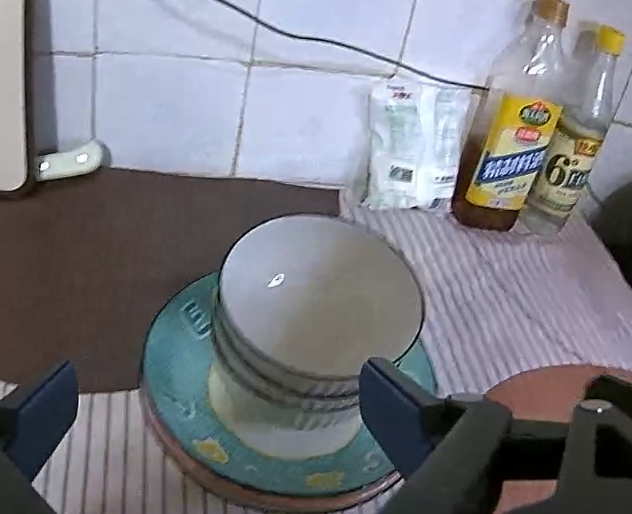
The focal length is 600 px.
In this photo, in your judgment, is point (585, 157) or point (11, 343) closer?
point (11, 343)

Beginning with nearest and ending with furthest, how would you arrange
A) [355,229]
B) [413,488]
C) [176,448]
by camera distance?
[413,488] → [176,448] → [355,229]

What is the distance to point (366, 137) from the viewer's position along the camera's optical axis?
63.8 centimetres

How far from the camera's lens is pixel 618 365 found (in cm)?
53.8

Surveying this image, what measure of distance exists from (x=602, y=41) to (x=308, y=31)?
31.9 cm

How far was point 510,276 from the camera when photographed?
60.8cm

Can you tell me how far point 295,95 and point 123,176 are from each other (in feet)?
0.645

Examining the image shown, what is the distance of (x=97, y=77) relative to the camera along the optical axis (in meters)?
0.539

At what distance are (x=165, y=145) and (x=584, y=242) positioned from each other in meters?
0.511

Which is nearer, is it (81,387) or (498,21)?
(81,387)

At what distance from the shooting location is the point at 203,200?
0.592 metres

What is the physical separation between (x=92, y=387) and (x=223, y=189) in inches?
11.04

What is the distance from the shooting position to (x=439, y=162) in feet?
2.045

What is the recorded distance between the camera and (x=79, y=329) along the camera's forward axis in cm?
43.3

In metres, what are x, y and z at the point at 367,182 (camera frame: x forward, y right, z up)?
(0.662, 0.059, 0.082)

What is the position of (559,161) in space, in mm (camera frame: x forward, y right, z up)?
(628, 277, 102)

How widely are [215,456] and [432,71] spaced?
44.3 centimetres

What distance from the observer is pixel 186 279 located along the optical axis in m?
0.501

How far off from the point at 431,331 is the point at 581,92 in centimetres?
31.9

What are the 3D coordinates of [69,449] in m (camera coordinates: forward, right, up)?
(0.357, -0.158, -0.130)

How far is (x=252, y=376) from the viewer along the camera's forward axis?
32.3 cm

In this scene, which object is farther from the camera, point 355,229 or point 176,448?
point 355,229

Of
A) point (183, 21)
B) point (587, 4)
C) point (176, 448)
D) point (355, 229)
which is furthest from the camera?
point (587, 4)
